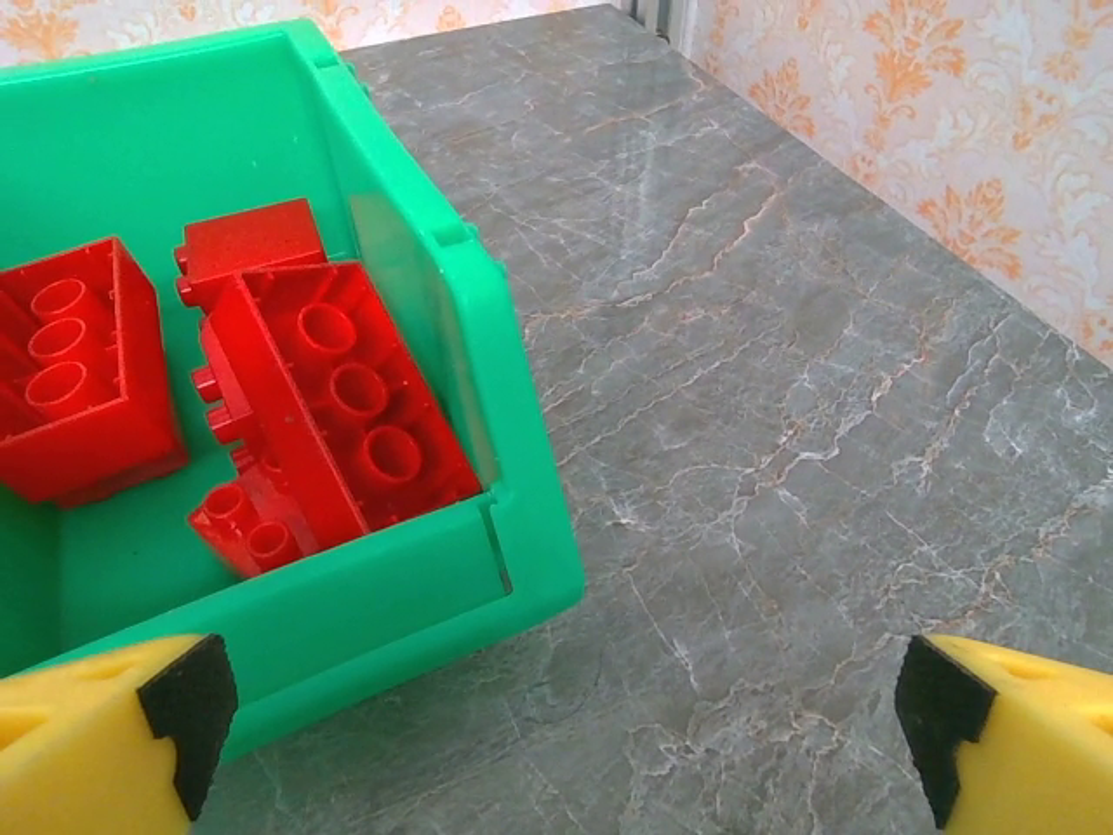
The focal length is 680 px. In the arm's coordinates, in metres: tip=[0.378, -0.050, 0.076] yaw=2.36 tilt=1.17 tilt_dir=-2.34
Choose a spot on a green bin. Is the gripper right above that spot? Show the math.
Green bin: pixel (136, 143)
Going straight down, the gripper lands at: (575, 780)
Gap right in the picture ≈ -0.125 m
Gap up in the picture ≈ 0.151 m
Picture right, in the arm's axes = (cos(yaw), sin(yaw)) = (cos(2.36), sin(2.36)) = (-0.710, 0.704)
Picture up, in the arm's axes = (-sin(yaw), cos(yaw)) = (-0.704, -0.710)
Move = gap right · picture right + gap up · picture up = -0.125 · (-0.710, 0.704) + 0.151 · (-0.704, -0.710) = (-0.018, -0.195) m
Target = tip + move = (0.378, -0.050) + (-0.018, -0.195) = (0.360, -0.245) m
Length of the move = √((-0.018)² + (-0.195)²) = 0.196 m
Lined up (within 0.02 m)? 0.196 ≥ 0.02, so no
